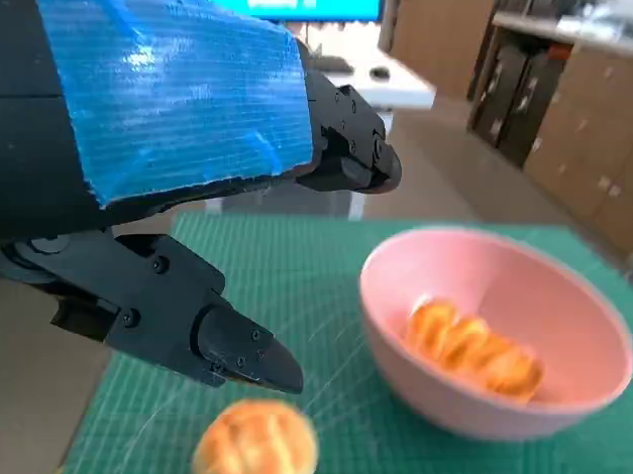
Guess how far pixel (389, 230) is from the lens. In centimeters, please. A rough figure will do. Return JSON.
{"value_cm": 55}
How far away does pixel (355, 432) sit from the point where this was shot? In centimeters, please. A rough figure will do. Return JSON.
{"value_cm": 30}
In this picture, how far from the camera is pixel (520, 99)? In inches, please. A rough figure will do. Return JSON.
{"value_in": 96}
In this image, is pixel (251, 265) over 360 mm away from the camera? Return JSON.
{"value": true}
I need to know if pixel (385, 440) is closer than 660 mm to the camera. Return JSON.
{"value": true}
